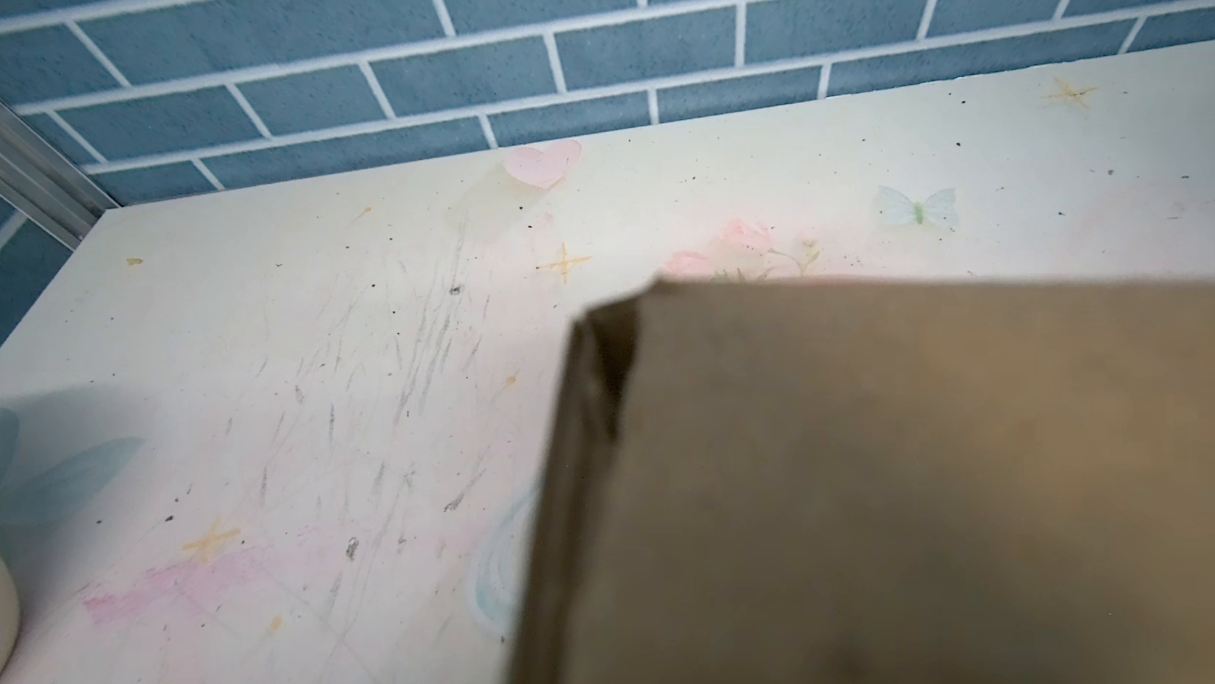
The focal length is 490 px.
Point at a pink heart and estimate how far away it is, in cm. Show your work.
Position in the image: (539, 168)
Endpoints: (507, 171), (578, 161)
Span in pixels = √((578 − 507)² + (171 − 161)²) = 72 px
Physical span ≈ 4.8 cm
Depth = focal length × physical span ÷ span in pixels = 490 × 4.8 ÷ 72 = 32.7 cm
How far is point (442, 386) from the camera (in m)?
0.237
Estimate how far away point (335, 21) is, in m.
0.304
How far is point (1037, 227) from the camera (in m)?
0.252
